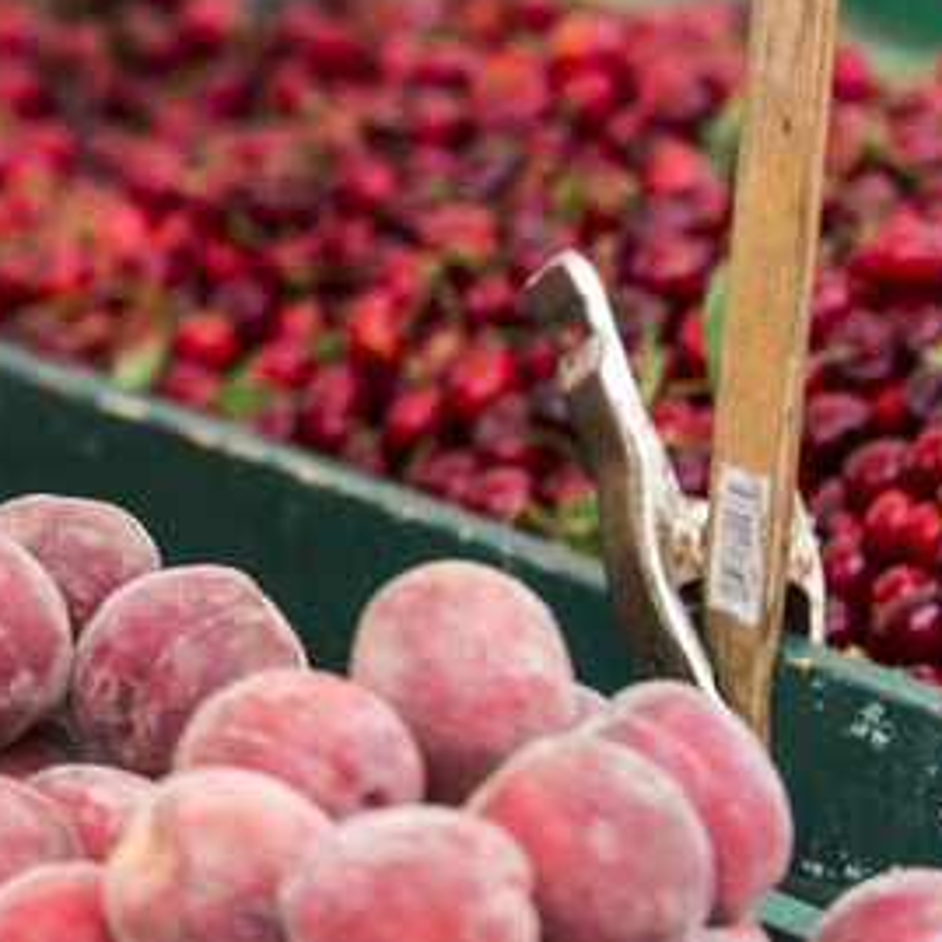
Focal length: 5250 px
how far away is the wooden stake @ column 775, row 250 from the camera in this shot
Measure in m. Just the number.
1.39
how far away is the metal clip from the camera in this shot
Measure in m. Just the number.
1.40
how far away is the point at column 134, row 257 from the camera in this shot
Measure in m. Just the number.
1.82
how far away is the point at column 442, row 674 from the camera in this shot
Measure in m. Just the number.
1.22
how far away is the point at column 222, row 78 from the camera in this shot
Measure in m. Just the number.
2.02
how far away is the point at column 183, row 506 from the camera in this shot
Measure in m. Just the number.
1.62
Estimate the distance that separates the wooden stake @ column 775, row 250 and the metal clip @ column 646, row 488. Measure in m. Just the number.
0.07
